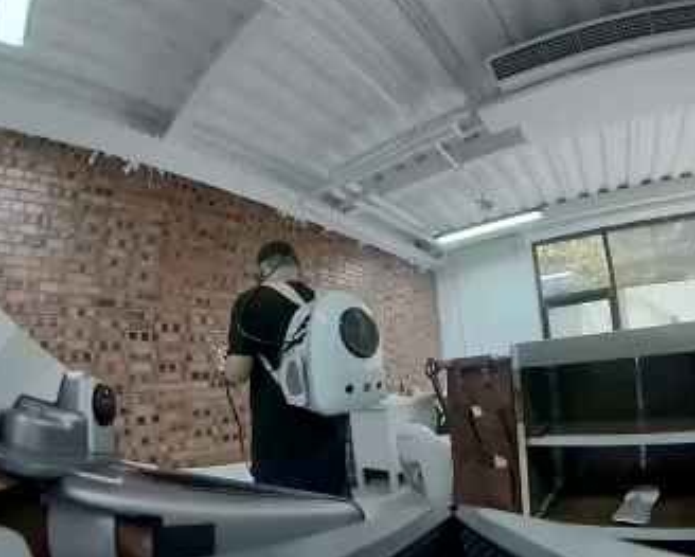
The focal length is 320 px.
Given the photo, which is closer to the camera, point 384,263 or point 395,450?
point 395,450

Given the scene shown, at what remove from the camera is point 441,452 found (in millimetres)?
1892

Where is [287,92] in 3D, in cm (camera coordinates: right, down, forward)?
(-44.8, -122.9, 215.6)

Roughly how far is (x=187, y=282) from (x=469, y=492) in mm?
2090

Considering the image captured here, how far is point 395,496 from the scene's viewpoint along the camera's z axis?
7.136 ft

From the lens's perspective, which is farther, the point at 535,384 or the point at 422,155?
the point at 422,155

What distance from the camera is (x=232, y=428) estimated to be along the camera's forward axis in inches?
83.05

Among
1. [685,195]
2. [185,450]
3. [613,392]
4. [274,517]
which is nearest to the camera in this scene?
[274,517]

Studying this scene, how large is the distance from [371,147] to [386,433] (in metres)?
2.384

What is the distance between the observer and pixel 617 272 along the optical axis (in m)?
2.874

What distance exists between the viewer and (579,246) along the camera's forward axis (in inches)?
128.47

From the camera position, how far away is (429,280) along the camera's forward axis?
4326 millimetres

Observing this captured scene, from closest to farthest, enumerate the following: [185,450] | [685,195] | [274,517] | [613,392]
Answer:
[274,517], [613,392], [185,450], [685,195]

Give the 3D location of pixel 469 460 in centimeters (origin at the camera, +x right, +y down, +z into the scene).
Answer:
(38.4, 61.5, 90.9)

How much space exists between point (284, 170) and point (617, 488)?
3.209 m

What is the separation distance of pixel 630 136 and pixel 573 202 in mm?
1200

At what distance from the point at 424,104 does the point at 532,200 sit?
75.28 inches

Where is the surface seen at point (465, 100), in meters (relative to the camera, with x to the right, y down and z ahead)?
(0.750, -1.314, 2.141)

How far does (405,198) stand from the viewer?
3373mm

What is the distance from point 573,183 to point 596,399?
284.7 cm

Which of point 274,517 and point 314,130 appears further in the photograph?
point 314,130

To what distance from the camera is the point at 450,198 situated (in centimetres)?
334.5

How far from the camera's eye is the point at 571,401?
3.313 feet
